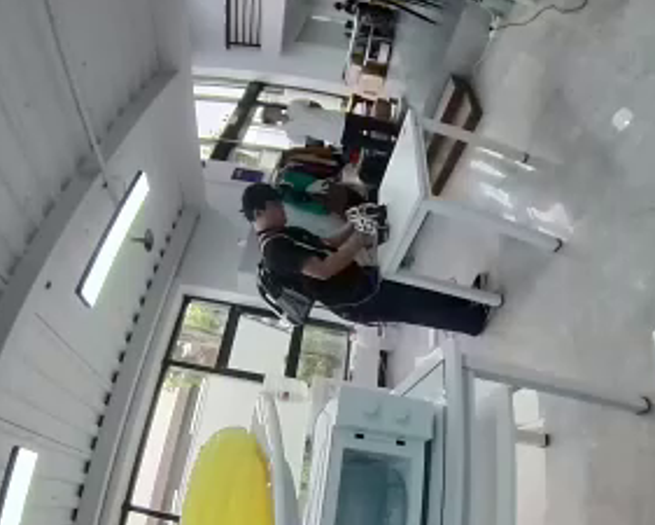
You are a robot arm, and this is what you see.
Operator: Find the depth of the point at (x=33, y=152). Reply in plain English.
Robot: By my estimate, the point at (x=33, y=152) is 1.89 meters from the camera.
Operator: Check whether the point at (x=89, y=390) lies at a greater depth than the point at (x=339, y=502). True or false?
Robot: true
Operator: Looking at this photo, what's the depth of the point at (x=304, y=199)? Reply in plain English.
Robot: The point at (x=304, y=199) is at a depth of 5.08 meters.
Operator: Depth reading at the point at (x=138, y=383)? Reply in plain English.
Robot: Along the camera's viewing axis, the point at (x=138, y=383) is 3.31 meters out.
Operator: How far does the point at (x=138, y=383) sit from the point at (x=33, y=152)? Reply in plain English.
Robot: The point at (x=33, y=152) and the point at (x=138, y=383) sit about 2.49 meters from each other.
